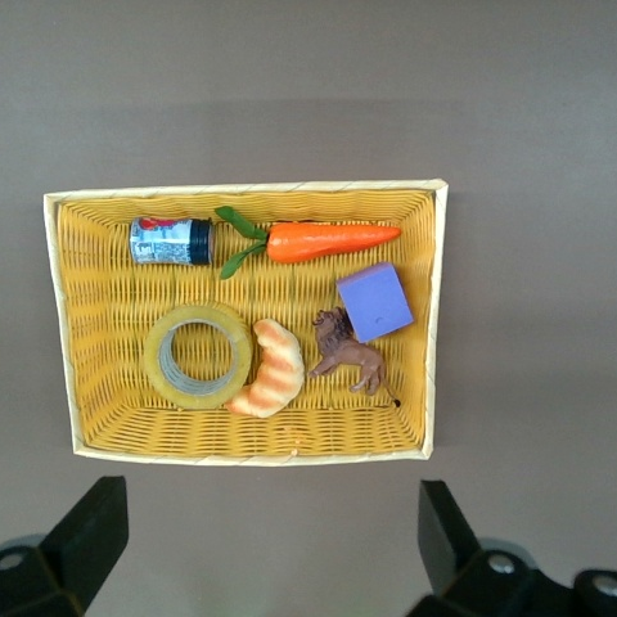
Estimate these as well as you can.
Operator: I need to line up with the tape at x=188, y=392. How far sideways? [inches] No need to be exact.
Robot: 5 in to the left
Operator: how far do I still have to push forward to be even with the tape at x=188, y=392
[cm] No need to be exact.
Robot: 36 cm
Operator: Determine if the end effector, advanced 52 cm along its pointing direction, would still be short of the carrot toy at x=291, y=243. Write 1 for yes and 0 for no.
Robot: 0
